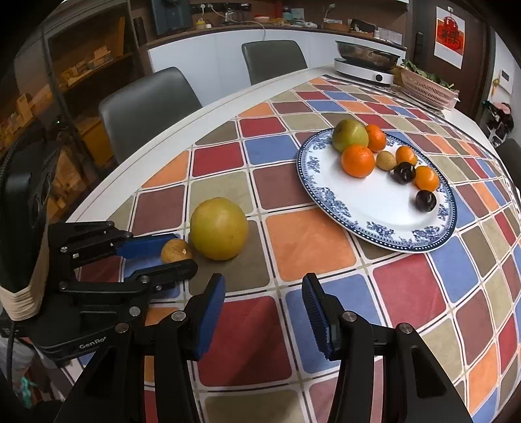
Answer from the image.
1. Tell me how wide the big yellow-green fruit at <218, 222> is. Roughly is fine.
roughly 4 cm
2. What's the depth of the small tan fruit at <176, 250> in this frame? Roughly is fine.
roughly 15 cm
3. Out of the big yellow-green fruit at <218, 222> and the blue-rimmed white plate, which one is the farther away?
the blue-rimmed white plate
